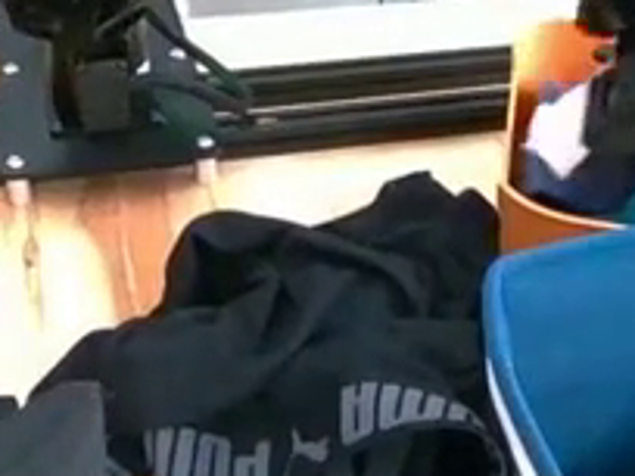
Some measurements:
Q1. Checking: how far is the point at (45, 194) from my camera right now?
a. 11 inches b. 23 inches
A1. b

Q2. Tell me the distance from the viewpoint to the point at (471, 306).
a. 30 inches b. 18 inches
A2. b

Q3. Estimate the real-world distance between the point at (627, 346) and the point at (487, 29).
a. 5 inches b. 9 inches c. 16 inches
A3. c

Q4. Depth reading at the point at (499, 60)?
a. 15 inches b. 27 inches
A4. b

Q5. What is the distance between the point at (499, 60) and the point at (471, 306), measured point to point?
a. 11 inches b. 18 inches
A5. a

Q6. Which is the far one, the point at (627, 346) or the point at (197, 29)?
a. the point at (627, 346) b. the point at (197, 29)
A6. b

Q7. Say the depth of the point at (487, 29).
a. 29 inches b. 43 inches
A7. a

